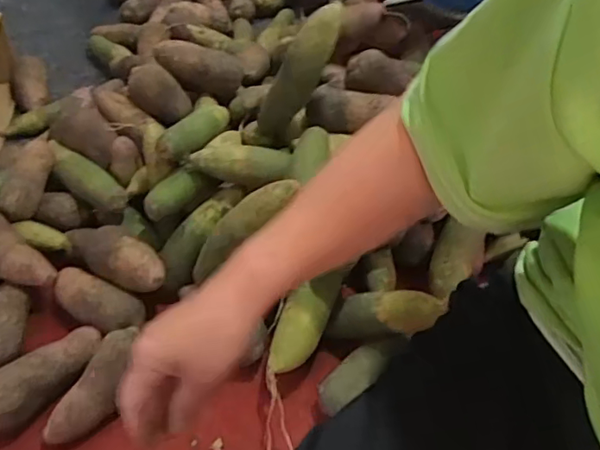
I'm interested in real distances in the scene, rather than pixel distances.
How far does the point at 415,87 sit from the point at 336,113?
427 mm

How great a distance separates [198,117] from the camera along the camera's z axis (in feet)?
2.714

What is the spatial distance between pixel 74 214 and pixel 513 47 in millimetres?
737

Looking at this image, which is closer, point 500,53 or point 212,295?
point 500,53

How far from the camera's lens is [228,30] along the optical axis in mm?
1358

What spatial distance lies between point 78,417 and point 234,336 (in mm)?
386

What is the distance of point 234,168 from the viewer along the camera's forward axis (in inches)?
29.62

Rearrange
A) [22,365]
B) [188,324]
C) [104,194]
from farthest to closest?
1. [104,194]
2. [22,365]
3. [188,324]

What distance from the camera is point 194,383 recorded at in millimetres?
360

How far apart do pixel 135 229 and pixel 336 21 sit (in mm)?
430

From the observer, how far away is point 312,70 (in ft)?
2.491

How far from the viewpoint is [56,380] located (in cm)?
65.4

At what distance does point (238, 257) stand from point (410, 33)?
1.029 meters

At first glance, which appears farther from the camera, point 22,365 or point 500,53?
point 22,365

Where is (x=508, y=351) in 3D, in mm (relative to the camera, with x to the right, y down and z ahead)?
(157, 95, 421)

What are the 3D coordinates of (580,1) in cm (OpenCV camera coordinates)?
(9.9, -7.9, 19.4)

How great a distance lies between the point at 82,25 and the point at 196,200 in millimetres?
1119

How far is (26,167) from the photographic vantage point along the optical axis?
812 mm

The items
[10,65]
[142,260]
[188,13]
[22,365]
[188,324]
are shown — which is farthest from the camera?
[188,13]

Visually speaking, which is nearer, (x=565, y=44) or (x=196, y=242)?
(x=565, y=44)

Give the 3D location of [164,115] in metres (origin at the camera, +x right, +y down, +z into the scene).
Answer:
(-0.247, -0.199, 0.957)

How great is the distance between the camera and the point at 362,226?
360 mm

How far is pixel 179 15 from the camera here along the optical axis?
1.276 meters
